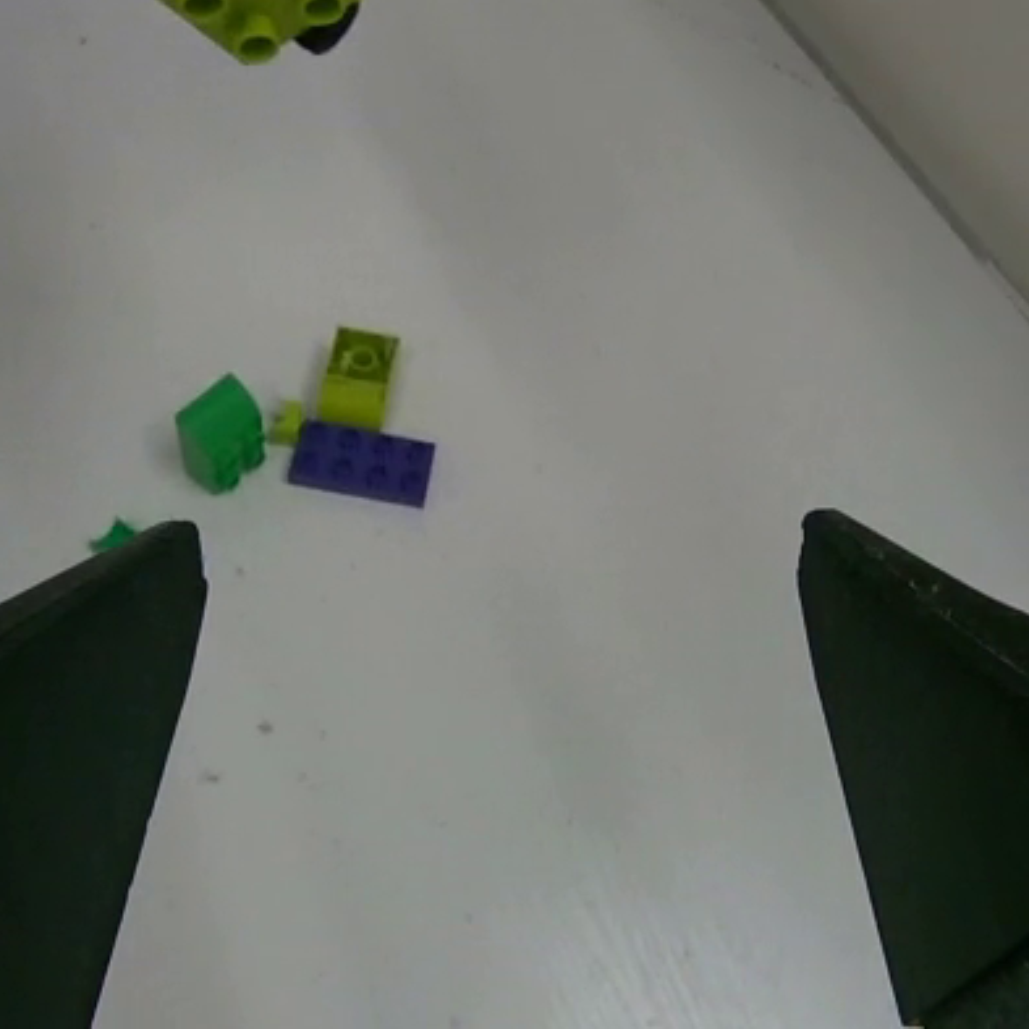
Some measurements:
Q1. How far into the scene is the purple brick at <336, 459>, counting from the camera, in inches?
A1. 19 inches

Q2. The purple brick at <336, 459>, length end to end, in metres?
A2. 0.06 metres

